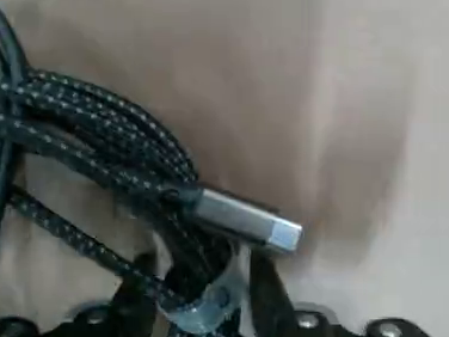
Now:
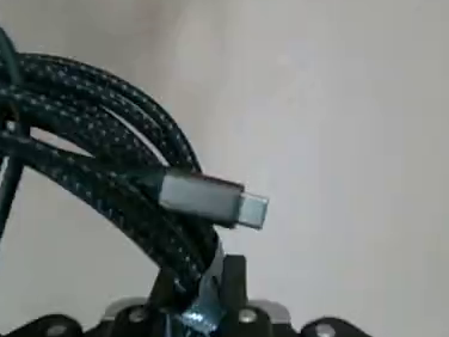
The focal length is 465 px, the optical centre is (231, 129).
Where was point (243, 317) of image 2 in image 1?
on the gripper
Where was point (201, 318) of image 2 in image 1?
moved
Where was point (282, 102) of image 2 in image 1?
out of view
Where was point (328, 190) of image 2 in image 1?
out of view
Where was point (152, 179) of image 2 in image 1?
moved
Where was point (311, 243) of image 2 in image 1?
out of view
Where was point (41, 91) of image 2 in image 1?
moved
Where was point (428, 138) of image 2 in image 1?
out of view
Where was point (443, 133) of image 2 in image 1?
out of view
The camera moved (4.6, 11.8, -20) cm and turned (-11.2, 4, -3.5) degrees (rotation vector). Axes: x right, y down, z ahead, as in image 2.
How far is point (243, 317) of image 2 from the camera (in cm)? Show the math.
Match in image 1: it moves with the camera, so can't triangulate
Estimated depth ~ 10.9 cm
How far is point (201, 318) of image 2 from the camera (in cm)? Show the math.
Match in image 1: it moved, so can't triangulate
Estimated depth ~ 12.5 cm
